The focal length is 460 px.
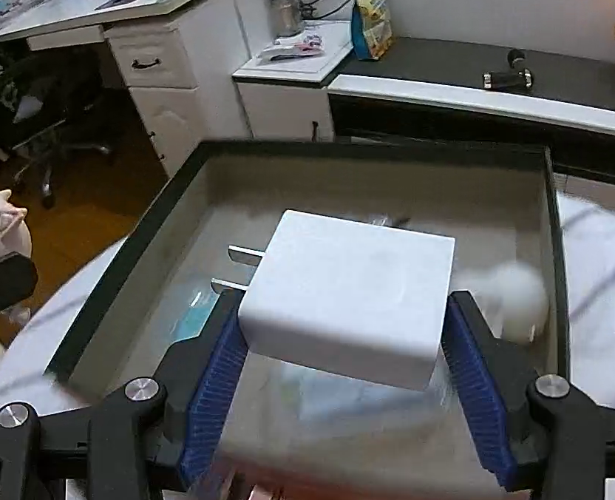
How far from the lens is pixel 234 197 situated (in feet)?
1.294

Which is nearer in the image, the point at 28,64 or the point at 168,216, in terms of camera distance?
the point at 168,216

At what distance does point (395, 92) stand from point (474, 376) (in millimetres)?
1075

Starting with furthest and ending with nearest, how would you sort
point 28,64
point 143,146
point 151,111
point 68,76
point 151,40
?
1. point 143,146
2. point 68,76
3. point 28,64
4. point 151,111
5. point 151,40

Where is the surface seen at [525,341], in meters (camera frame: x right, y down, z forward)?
(0.119, 0.054, 0.230)

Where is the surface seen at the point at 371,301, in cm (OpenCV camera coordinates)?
(1.5, 1.2, 10.8)

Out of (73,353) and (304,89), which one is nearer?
(73,353)

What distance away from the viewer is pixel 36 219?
171.8 centimetres

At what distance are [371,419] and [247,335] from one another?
0.130 m

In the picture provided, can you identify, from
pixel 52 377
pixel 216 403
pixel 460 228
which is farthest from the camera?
pixel 460 228

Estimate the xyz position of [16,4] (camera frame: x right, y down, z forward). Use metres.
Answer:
(-1.483, -1.134, 1.678)

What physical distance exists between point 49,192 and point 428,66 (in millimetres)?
1595

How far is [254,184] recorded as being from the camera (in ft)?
1.257

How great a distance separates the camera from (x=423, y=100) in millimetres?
1018

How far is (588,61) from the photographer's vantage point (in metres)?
1.019

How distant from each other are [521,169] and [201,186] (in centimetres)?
25.6

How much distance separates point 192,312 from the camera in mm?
312

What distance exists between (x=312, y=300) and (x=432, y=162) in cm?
24.0

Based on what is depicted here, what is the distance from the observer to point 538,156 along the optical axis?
0.937 feet

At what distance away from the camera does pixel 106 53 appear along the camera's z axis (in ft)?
6.567

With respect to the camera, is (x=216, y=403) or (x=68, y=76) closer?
(x=216, y=403)

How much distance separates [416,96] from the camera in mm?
1026

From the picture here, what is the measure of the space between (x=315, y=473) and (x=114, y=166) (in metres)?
1.928
